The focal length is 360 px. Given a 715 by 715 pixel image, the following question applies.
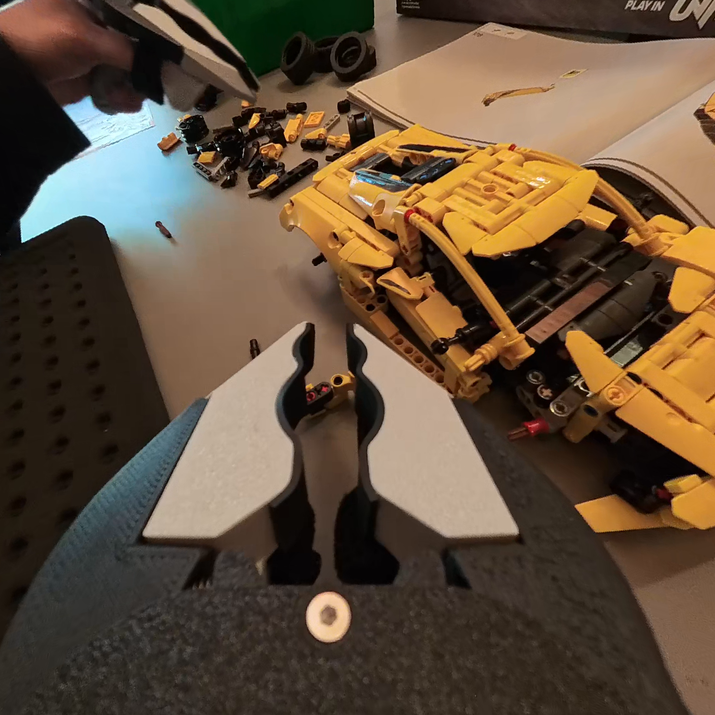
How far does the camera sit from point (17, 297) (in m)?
0.258

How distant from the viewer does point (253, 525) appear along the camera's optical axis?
0.064 meters

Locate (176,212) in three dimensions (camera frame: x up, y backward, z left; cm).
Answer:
(13.2, -32.7, 16.7)

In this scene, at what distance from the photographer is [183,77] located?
313 mm

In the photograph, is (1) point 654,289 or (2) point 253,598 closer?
(2) point 253,598

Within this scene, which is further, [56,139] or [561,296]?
[56,139]

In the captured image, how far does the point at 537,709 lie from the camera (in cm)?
4.2

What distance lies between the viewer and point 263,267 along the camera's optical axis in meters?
0.266

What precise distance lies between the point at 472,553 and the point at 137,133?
0.574 m

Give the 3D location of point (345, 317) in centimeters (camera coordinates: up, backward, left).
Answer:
(2.4, -22.8, 0.9)

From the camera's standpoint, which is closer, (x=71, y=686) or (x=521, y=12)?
(x=71, y=686)

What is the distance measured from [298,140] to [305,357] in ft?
1.070

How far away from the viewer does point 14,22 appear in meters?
0.261

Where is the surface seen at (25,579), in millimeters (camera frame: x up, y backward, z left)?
(-95, -145, 143)

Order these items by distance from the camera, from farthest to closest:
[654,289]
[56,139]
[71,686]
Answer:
[56,139], [654,289], [71,686]

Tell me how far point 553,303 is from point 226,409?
0.138 m

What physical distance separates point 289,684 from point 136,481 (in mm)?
48

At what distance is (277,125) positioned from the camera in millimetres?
368

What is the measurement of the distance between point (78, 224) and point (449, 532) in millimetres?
387

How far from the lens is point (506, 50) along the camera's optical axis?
38.3 centimetres

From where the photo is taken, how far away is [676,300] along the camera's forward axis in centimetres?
15.0

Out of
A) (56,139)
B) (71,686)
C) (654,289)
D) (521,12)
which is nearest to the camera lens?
(71,686)

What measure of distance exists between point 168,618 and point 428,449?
5.5 centimetres
